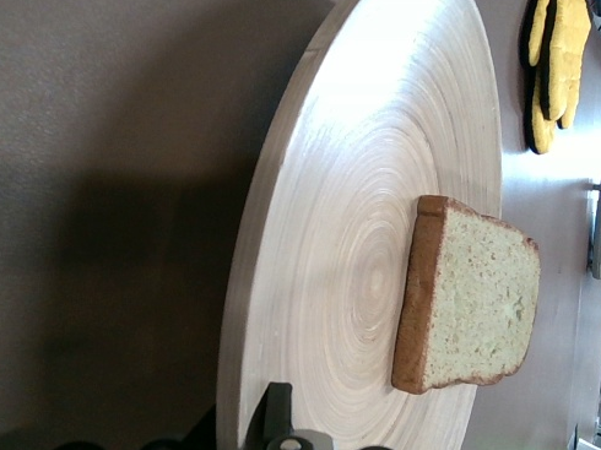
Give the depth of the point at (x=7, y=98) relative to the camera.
around 122 millimetres
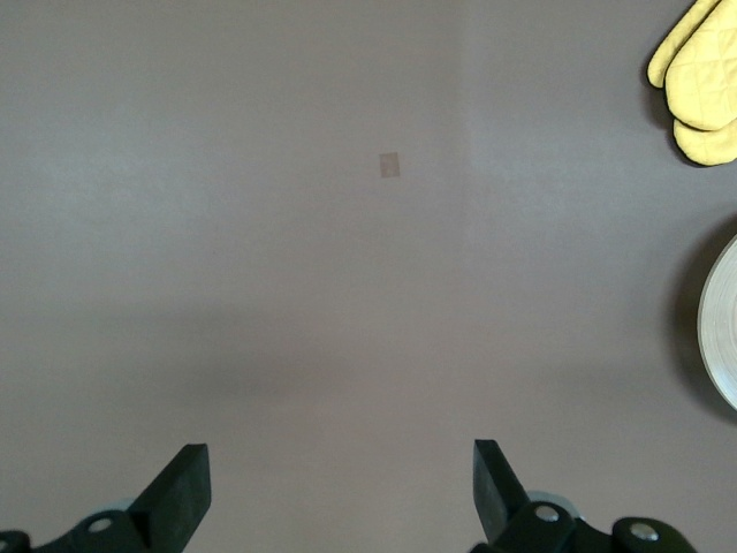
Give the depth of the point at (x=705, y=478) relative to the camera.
around 592 millimetres
